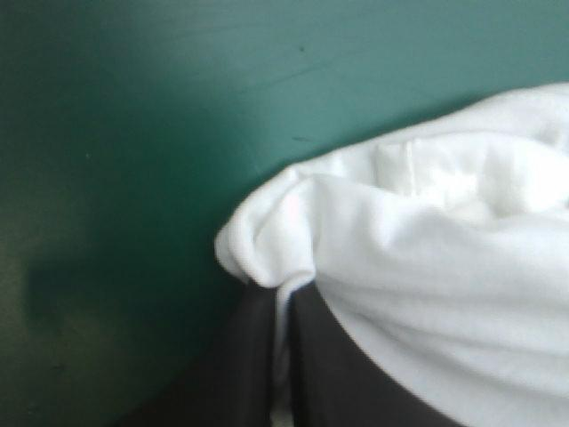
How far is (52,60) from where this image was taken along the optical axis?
10.5 cm

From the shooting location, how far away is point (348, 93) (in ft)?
0.385

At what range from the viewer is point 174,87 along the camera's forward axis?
4.36 inches

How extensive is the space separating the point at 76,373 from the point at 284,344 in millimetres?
58

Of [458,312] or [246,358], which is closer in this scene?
[246,358]

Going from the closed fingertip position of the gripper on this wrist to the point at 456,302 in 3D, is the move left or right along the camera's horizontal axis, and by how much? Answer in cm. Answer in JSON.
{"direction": "right", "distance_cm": 4.3}

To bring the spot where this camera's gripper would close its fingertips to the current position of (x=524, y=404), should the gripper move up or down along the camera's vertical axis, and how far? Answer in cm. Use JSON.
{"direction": "down", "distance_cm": 2.9}

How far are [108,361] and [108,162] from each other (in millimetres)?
54

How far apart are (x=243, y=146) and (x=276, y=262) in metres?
0.032

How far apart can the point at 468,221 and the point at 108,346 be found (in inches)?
3.94

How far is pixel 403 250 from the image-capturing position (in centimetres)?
11.0

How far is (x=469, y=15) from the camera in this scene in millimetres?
119

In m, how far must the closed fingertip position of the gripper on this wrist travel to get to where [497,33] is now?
0.094

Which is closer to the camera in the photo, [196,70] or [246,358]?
[246,358]

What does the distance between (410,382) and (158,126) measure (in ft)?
0.315

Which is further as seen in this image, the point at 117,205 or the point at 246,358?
the point at 117,205

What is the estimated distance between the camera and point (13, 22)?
0.103 m

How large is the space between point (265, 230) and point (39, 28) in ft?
0.235

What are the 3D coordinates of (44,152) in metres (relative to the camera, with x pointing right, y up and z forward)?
(-0.058, 0.010, 0.108)

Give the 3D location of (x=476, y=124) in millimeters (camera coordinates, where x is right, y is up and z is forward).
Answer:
(52, 18, 118)

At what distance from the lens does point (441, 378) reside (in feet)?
0.400

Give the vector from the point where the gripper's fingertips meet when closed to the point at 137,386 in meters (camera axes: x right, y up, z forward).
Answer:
(-0.041, -0.022, 0.001)

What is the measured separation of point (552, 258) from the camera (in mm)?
109

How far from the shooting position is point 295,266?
10.9cm

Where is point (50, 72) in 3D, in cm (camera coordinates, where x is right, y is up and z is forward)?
(-5.5, 2.8, 10.6)
